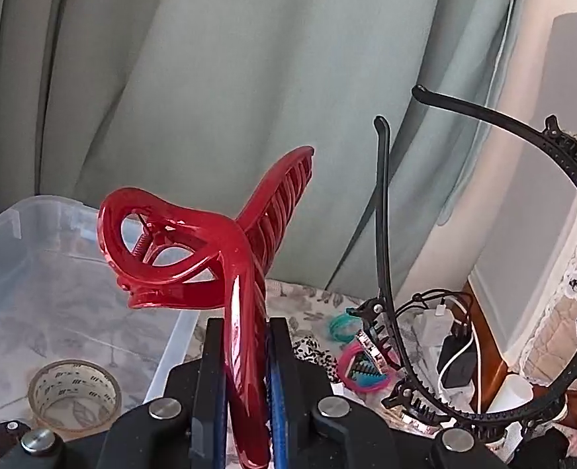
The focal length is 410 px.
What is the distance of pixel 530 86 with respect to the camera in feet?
1.641

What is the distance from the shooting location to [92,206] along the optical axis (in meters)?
0.543

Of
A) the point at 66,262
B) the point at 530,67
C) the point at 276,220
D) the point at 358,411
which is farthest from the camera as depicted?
the point at 530,67

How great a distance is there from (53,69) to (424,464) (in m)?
0.546

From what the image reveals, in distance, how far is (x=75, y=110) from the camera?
0.459 metres

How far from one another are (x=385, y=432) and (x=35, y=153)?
566 millimetres

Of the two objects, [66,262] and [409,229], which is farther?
[409,229]

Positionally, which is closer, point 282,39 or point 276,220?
point 276,220

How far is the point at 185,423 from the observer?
0.076 m

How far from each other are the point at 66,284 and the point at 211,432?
0.399 meters

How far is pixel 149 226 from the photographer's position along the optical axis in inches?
4.79

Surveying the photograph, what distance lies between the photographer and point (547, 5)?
44.2cm

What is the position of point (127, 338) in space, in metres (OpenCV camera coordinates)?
(-0.185, 0.122, 0.436)

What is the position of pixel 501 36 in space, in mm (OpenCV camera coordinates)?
(276, -244, 419)

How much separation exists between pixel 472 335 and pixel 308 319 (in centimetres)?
23.1

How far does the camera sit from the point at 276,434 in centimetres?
7.7

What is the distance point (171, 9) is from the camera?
15.57 inches

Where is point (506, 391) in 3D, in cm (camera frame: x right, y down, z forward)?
(27.9, 19.7, 43.4)

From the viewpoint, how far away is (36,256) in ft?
1.161

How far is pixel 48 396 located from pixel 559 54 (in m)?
0.744

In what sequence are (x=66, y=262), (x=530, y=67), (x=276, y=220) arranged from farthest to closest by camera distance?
(x=530, y=67) > (x=66, y=262) > (x=276, y=220)

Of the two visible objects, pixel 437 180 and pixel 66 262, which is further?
pixel 437 180

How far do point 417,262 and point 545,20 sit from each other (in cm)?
43.9
